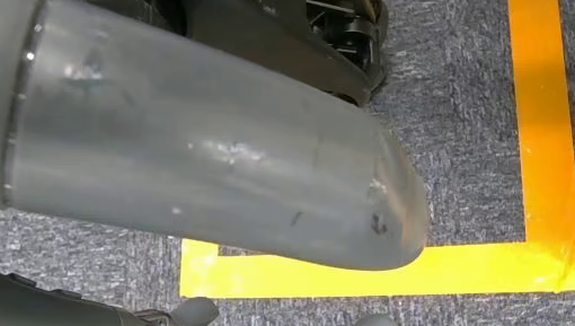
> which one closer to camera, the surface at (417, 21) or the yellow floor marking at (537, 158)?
The yellow floor marking at (537, 158) sits closer.
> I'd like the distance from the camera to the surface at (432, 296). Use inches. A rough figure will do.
Looks like 26 inches.
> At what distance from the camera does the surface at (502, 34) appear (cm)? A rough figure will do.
76 centimeters.
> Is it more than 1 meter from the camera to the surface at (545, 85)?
no
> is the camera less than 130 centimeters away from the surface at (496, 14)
yes
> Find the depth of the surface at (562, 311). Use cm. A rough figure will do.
I'd estimate 61 centimeters.
